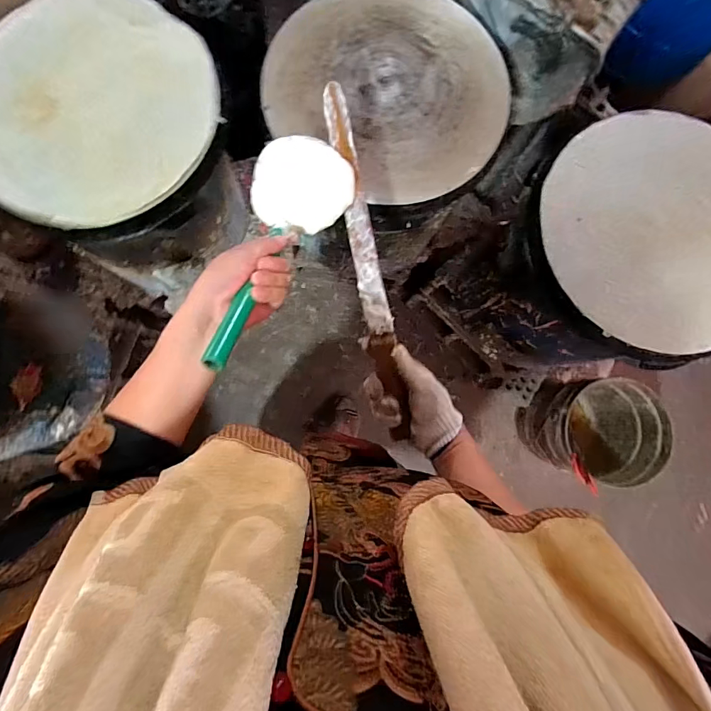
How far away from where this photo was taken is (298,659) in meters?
0.180

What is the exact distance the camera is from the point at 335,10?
0.664 metres

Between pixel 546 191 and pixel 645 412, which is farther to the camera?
pixel 645 412

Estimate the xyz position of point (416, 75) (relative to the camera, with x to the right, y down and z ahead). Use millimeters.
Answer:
(92, -431, 633)

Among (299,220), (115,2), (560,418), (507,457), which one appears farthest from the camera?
(507,457)

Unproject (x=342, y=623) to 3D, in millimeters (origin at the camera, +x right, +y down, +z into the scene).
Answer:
(-7, 123, 199)

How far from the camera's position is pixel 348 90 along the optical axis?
24.55 inches

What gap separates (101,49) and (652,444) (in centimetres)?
145.3

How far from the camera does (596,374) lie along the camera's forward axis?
1027mm

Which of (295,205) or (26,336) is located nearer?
(295,205)

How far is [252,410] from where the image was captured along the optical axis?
4.470 ft

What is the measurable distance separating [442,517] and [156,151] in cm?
63.8

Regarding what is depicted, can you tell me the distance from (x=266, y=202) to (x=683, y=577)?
63.16 inches

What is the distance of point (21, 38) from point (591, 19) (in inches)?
37.45

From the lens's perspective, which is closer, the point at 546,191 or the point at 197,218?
the point at 546,191

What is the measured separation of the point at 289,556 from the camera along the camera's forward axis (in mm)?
212

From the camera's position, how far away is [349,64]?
635mm

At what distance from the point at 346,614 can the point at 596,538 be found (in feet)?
0.505

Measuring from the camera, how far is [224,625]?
16.4 cm

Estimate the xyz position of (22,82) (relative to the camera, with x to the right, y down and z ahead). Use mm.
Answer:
(-508, -418, 592)

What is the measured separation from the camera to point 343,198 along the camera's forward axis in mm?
493

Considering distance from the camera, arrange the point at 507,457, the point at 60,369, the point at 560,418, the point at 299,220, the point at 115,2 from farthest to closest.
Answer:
1. the point at 507,457
2. the point at 560,418
3. the point at 60,369
4. the point at 115,2
5. the point at 299,220

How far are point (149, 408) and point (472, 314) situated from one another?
0.761 metres
